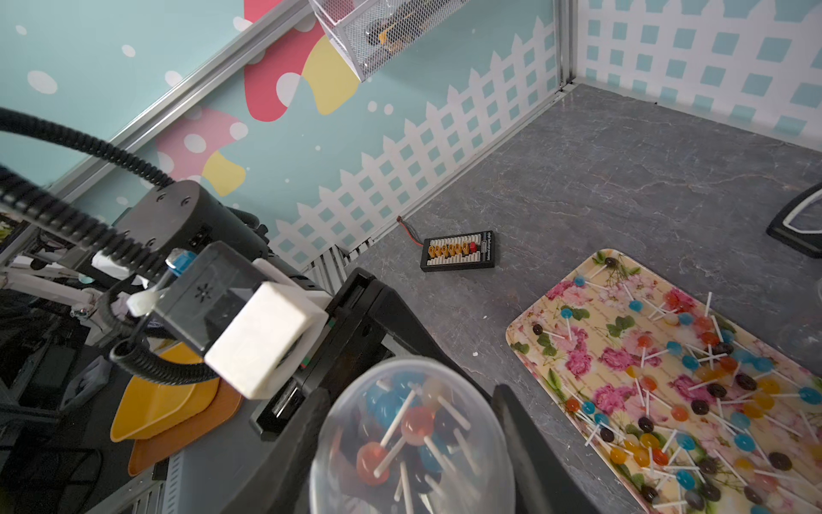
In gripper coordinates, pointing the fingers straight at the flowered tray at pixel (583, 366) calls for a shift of 9.4 in to the right and 8.6 in down.
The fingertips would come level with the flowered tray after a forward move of 8.7 in.
